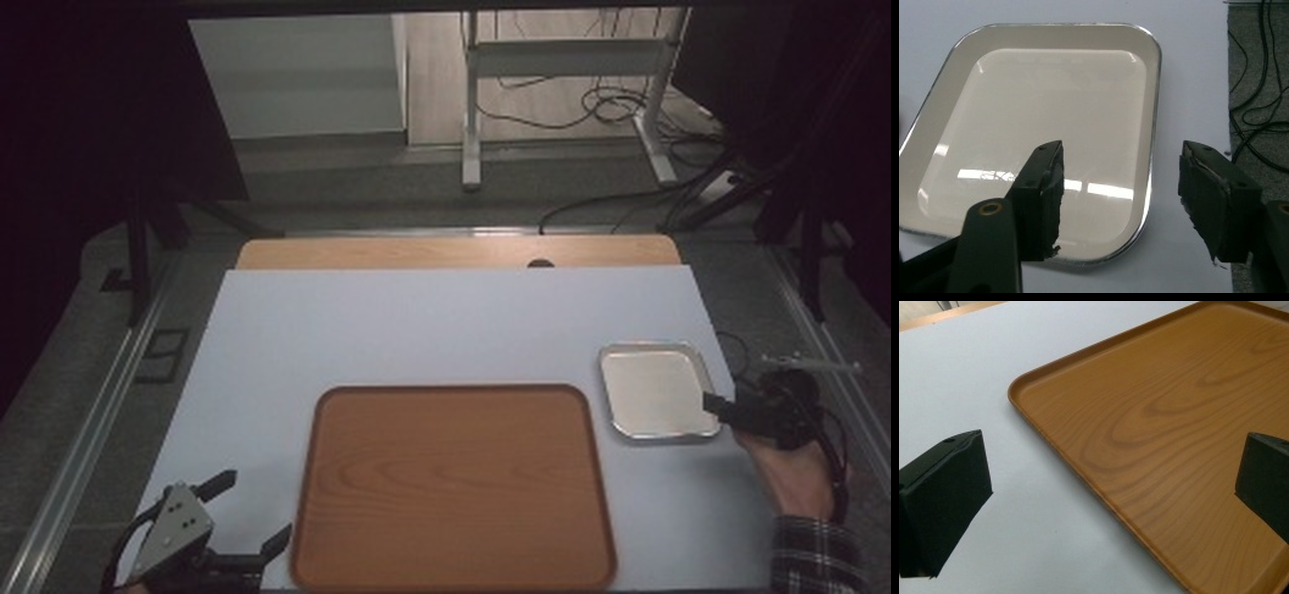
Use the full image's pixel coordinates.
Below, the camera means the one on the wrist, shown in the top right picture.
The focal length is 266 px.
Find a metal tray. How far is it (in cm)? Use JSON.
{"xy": [1049, 104], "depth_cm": 18.1}
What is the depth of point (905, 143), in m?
0.162
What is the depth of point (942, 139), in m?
0.180
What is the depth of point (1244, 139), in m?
0.840
